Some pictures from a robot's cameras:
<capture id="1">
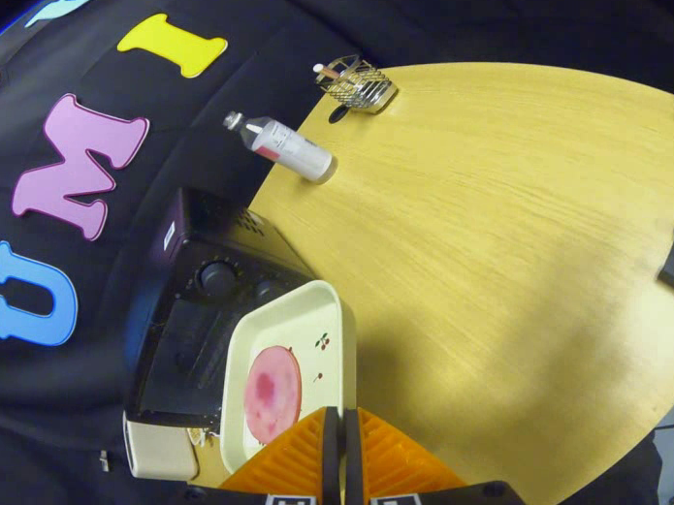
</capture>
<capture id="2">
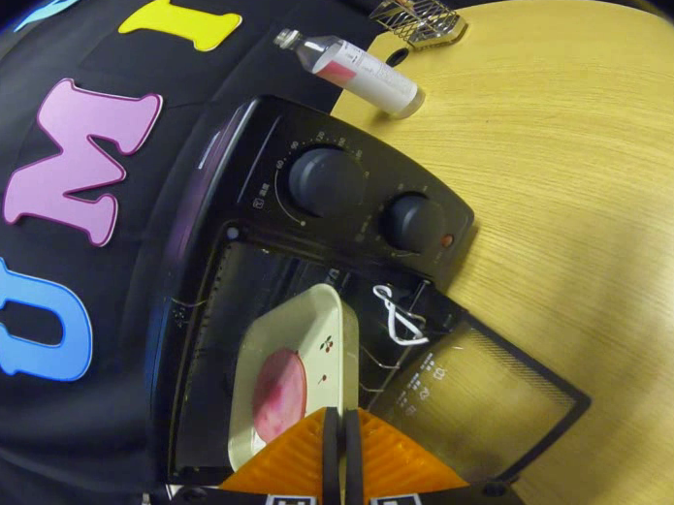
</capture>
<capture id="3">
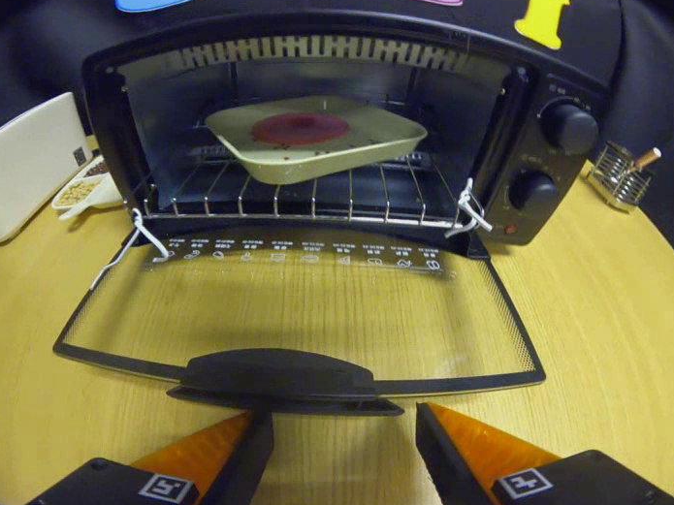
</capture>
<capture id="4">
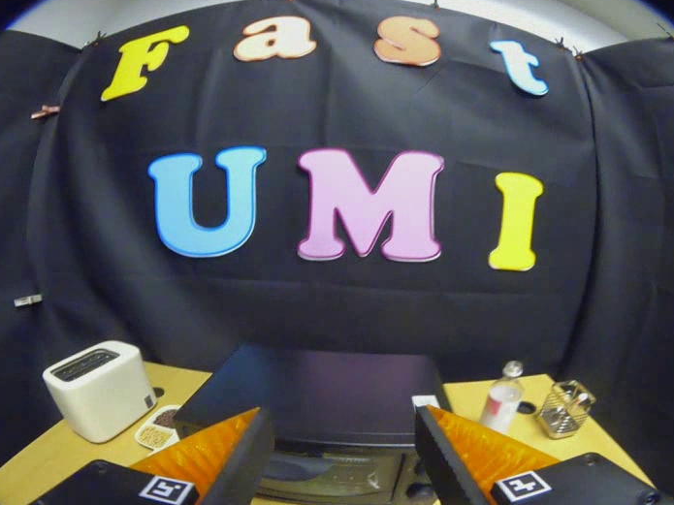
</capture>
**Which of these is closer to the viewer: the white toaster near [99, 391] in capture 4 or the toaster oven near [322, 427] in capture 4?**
toaster oven

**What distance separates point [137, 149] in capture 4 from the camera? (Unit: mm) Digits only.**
771

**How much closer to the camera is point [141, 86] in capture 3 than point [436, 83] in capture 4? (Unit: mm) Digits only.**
637

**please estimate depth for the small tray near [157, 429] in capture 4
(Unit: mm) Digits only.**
424

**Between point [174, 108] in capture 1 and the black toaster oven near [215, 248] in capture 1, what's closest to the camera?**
black toaster oven near [215, 248] in capture 1

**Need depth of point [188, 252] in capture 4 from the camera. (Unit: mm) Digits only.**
797

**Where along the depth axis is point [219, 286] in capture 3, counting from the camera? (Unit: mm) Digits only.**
219

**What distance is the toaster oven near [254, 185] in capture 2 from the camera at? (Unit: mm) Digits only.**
129

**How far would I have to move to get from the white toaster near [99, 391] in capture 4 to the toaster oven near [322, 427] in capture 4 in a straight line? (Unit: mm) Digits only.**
421

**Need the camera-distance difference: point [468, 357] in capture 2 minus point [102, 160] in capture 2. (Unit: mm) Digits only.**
-285

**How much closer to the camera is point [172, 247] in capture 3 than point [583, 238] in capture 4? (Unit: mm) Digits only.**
593

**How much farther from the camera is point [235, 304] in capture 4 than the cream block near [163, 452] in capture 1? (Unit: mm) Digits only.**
349

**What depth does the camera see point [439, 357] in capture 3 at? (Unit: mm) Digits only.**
181

